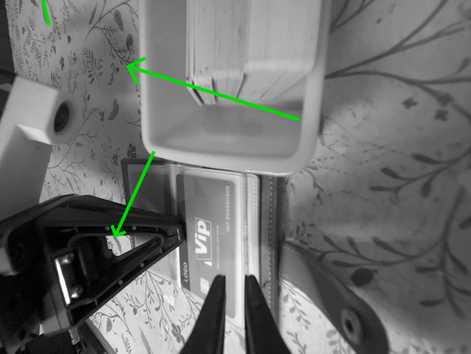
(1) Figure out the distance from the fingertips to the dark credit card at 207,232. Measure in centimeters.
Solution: Approximately 4.8 cm.
